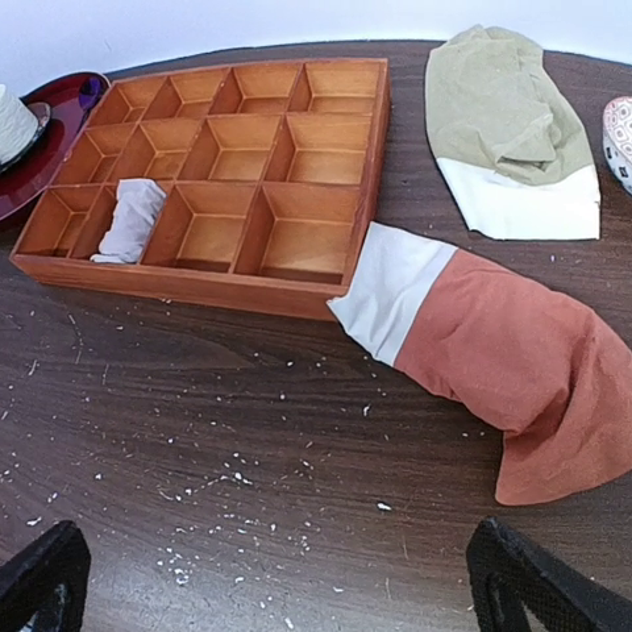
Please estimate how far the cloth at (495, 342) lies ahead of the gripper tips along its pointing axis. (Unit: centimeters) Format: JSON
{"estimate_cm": 17}
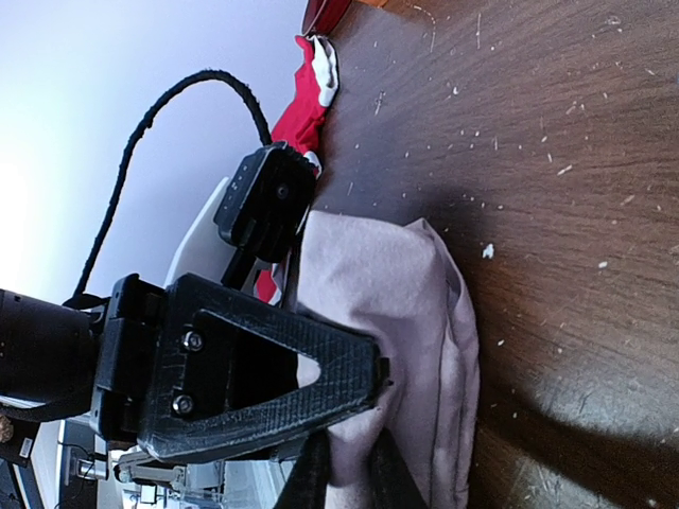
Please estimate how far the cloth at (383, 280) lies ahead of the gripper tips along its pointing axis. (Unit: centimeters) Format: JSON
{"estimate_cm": 2}
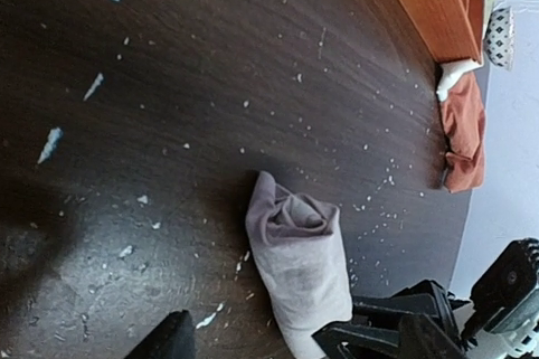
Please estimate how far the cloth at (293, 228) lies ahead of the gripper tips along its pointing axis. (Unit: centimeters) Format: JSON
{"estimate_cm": 7}
